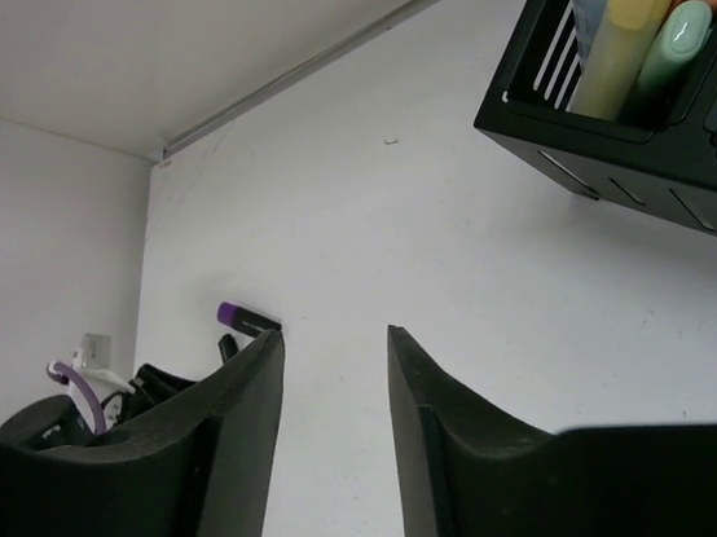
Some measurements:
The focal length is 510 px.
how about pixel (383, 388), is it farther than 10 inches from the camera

yes

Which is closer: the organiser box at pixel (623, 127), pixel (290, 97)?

The organiser box at pixel (623, 127) is the nearer one.

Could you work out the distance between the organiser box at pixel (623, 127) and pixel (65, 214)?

31.8 inches or so.

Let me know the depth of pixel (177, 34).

About 21.4 inches.

